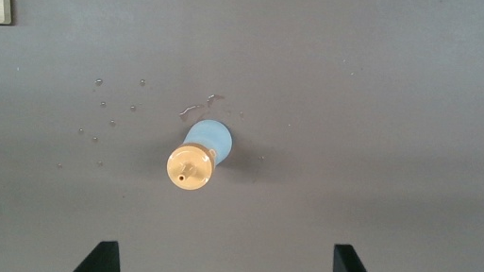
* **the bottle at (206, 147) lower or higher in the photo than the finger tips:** higher
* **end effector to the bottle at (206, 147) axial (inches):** 11
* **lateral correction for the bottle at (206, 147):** left
